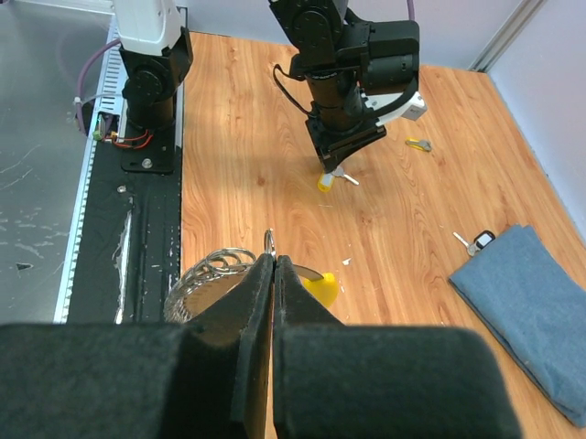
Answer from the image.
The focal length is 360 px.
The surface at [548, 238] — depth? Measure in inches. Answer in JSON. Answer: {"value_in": 25.0}
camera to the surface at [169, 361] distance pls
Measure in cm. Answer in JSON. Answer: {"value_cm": 3.2}
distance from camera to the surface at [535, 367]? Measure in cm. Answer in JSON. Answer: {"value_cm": 47.4}
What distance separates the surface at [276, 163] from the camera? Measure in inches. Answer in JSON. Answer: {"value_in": 22.4}
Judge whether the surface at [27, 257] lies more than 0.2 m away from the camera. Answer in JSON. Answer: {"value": true}
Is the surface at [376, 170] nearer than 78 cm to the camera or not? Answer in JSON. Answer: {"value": true}
